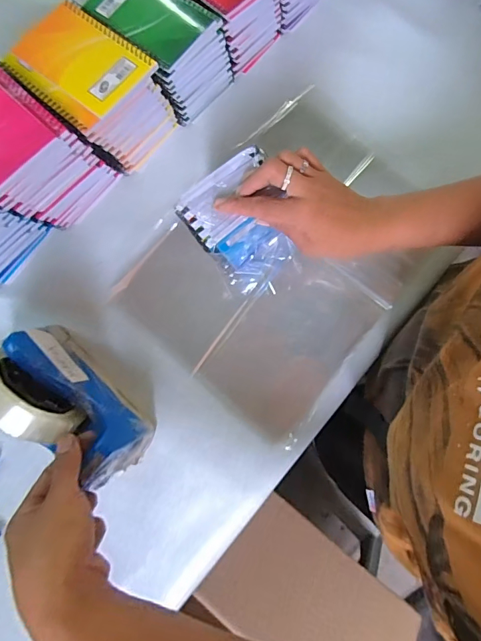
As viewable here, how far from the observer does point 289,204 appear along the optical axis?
31.3 cm

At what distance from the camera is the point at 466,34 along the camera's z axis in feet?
1.429

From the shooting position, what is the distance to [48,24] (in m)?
0.388

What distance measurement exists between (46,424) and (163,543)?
0.563 feet

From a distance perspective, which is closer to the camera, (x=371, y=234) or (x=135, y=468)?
(x=371, y=234)

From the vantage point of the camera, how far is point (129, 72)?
1.241 feet

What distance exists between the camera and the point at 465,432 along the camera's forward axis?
23.4 centimetres

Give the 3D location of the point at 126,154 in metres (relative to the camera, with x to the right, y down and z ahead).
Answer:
(-0.131, -0.204, 0.466)

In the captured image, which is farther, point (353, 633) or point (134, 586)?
point (353, 633)

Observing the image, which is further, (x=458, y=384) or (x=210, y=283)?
(x=210, y=283)

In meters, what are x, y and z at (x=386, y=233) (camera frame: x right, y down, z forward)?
(0.128, -0.079, 0.326)

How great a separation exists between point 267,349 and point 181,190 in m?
0.220

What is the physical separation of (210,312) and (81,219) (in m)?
0.191

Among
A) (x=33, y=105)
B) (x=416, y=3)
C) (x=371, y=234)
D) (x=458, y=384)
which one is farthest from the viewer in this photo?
(x=416, y=3)

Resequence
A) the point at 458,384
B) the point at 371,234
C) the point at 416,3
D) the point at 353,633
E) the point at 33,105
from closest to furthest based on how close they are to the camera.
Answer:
the point at 458,384, the point at 371,234, the point at 33,105, the point at 416,3, the point at 353,633

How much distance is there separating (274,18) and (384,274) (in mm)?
355

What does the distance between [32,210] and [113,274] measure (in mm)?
107

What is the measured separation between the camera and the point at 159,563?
472 millimetres

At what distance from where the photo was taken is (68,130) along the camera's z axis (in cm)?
37.8

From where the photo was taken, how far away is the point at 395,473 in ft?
1.011

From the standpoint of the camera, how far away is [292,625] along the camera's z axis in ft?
1.965

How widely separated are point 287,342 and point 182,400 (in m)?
0.126

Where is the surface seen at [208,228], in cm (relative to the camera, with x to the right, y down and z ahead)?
(-2.5, -8.6, 34.7)
